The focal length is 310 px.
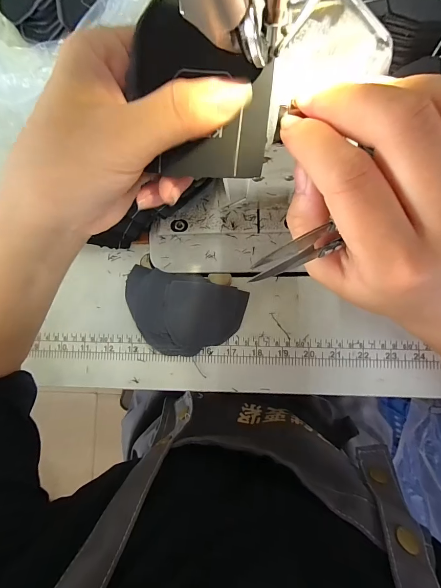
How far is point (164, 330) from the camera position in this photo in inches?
11.81

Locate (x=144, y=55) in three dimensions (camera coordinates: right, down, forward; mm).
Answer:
(-31, -98, 126)

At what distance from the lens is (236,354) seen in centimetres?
30.7

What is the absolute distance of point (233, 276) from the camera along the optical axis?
31.7 cm

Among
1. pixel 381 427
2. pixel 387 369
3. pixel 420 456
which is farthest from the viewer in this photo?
pixel 420 456

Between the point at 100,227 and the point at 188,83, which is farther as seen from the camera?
the point at 100,227

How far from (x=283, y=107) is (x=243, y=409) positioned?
320 millimetres

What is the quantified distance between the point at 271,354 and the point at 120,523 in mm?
180

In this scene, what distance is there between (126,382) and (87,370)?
0.04m

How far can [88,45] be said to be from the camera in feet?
0.40

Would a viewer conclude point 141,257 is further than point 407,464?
No

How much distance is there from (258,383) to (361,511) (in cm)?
12.4

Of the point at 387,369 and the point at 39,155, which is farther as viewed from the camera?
the point at 387,369

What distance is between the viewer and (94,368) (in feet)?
1.04

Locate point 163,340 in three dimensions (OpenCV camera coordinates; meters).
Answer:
(-0.056, 0.046, 0.304)

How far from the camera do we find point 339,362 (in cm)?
29.7

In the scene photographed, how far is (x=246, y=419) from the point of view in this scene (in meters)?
0.35

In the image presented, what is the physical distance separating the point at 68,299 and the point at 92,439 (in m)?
0.86

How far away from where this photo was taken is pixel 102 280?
32.6 centimetres

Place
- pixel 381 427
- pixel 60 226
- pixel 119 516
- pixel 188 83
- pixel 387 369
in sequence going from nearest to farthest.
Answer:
pixel 188 83
pixel 60 226
pixel 119 516
pixel 387 369
pixel 381 427

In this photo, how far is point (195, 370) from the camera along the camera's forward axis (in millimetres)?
309

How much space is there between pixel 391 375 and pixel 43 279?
30.0 cm

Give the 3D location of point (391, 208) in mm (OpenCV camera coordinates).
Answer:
(57, -28, 102)
